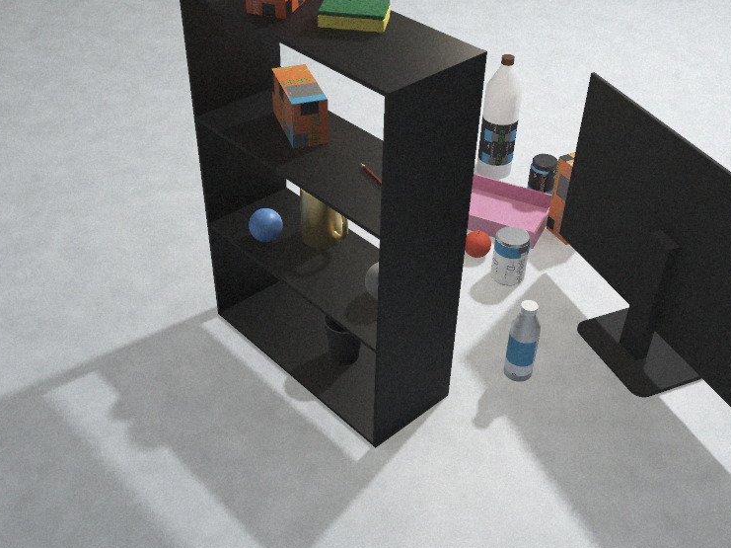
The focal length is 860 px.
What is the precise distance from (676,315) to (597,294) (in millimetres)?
283

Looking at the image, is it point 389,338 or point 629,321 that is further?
point 629,321

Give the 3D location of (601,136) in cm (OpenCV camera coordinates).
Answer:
(45.2, -26.3, 165.4)

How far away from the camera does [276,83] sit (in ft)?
4.68

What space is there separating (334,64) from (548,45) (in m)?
1.85

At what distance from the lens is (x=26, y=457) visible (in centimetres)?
147.8

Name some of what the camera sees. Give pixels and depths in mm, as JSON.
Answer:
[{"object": "bottle", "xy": [499, 121], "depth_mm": 2085}, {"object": "ball", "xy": [265, 224], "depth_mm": 1539}, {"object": "monitor", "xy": [666, 254], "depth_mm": 1513}, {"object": "sponge", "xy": [353, 14], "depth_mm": 1206}]

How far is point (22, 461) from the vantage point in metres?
1.47

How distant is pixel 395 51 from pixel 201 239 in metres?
0.93

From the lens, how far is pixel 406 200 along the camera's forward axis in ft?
3.98

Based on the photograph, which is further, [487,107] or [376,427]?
[487,107]

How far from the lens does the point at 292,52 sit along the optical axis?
8.992 feet

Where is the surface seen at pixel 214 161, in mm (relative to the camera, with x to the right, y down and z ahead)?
(-273, -203, 1557)

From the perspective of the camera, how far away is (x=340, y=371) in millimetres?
1640

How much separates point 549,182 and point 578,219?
287 mm

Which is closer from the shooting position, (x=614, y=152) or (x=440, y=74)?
(x=440, y=74)

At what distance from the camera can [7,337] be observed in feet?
5.61

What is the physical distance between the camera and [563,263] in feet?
6.31
